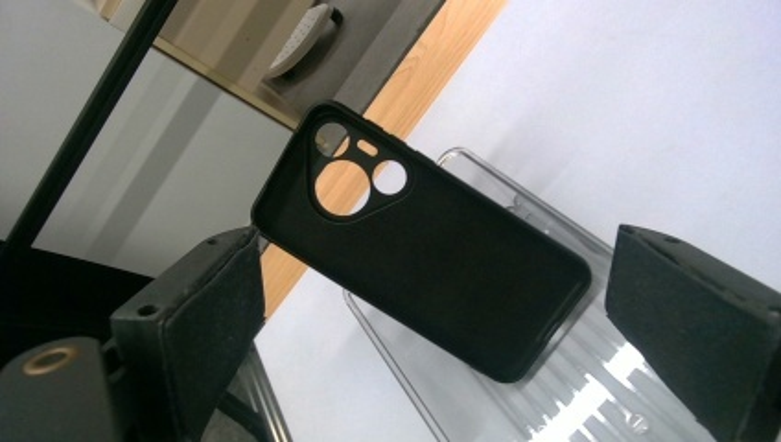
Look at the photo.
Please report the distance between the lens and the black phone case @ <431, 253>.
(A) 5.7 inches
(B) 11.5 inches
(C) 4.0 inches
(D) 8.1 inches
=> D
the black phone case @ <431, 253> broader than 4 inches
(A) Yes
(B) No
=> B
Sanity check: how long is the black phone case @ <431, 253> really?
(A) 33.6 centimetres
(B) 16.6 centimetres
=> B
